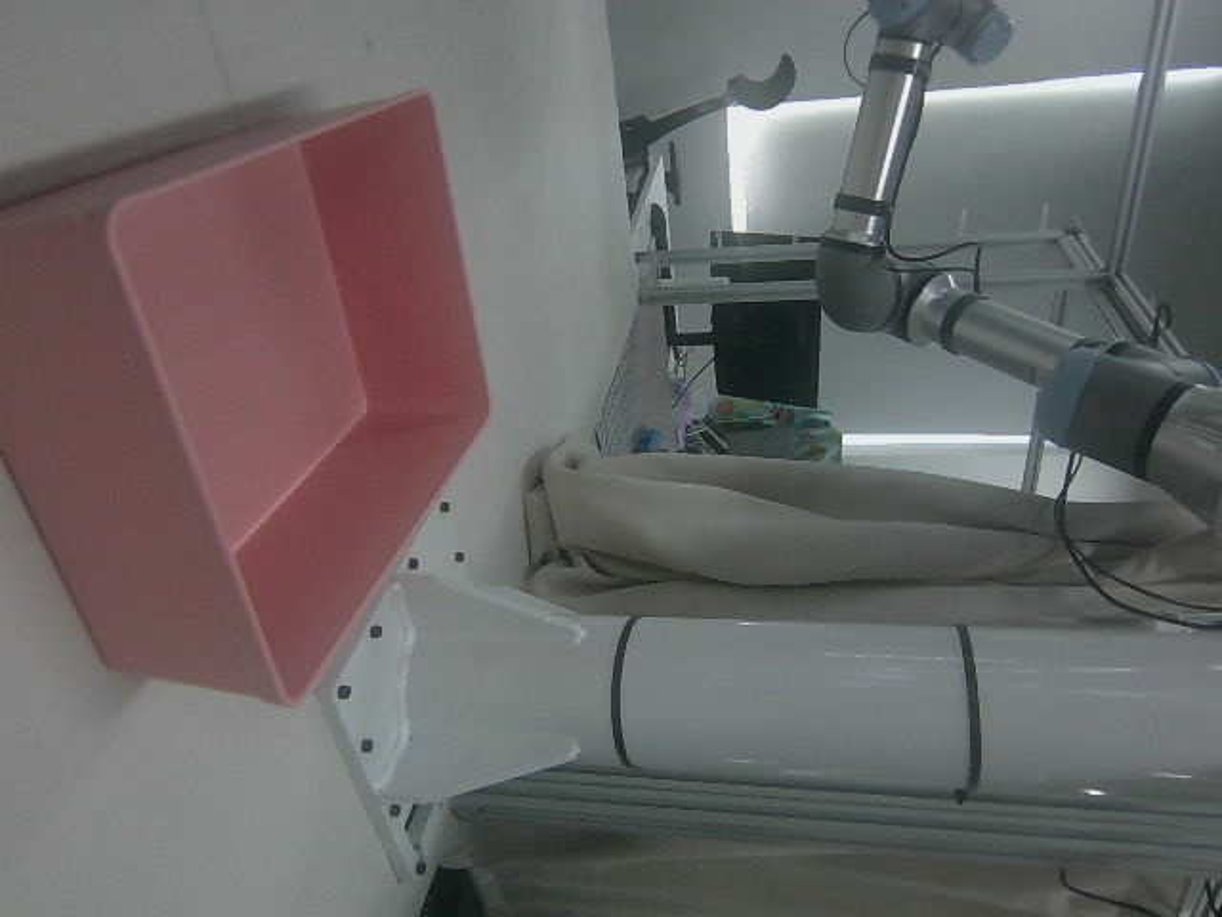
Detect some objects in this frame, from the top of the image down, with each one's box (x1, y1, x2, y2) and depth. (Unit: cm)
- pink plastic box: [0, 94, 489, 703], 54.3 cm
- beige fabric cloth: [472, 443, 1222, 917], 103.9 cm
- white cylindrical post: [380, 577, 1222, 804], 71.0 cm

